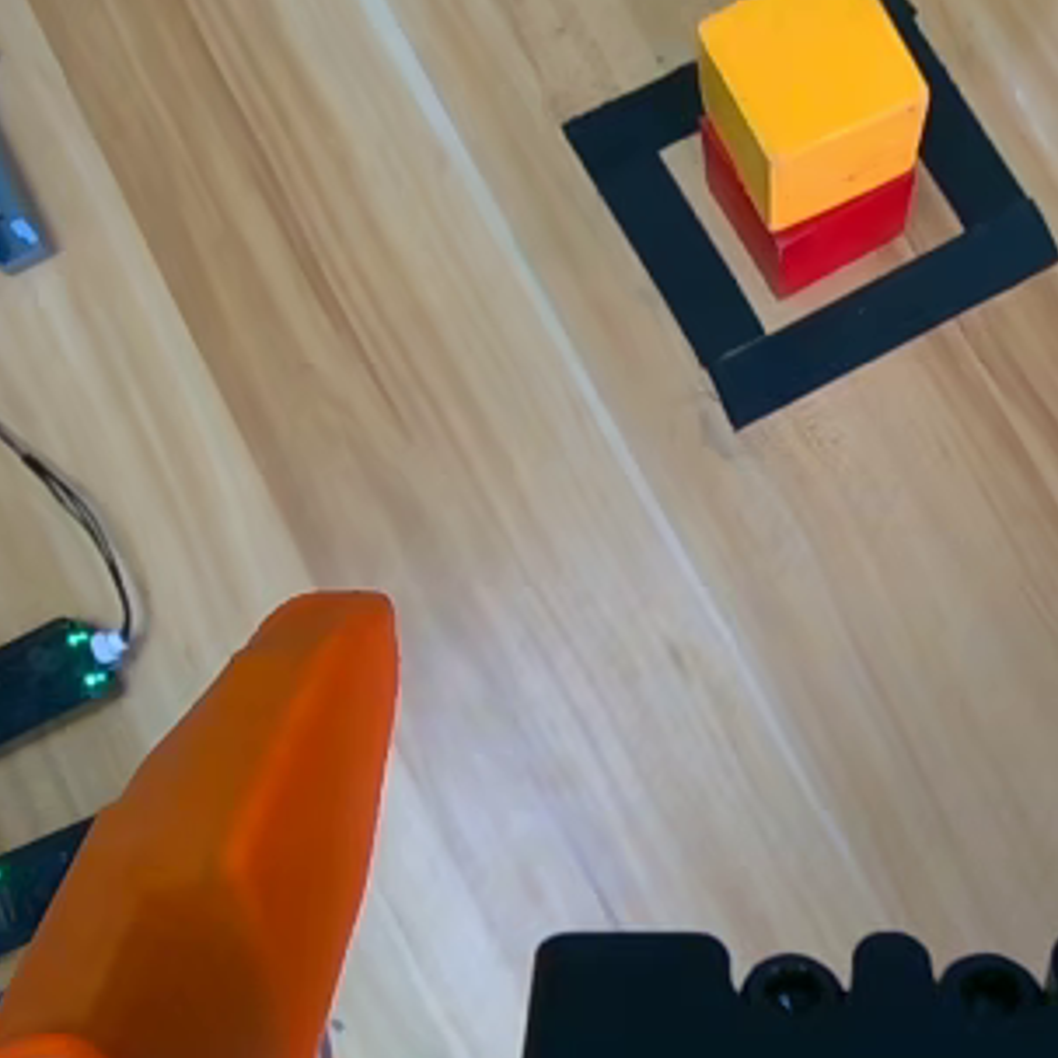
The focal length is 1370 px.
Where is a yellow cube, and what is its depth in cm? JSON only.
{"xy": [811, 78], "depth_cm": 30.7}
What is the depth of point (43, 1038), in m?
0.084
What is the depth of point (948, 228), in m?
0.378
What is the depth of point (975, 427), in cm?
37.0
